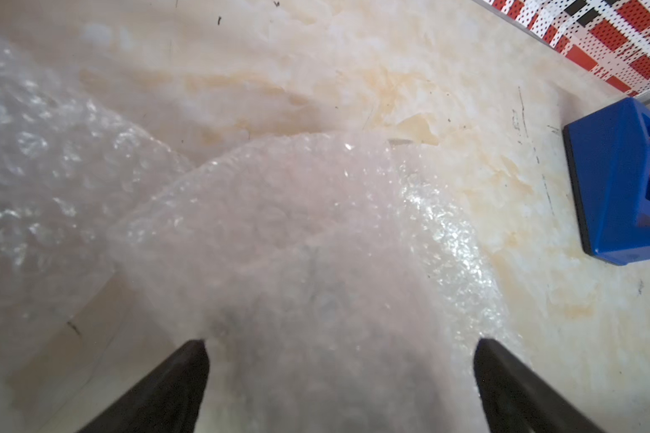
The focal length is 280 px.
From the fingertips, how would one move along the gripper's axes to arrive at the bubble wrap at <44, 166>? [centimeters] left by 9.3 cm, up by 5.5 cm, forward by 2.2 cm
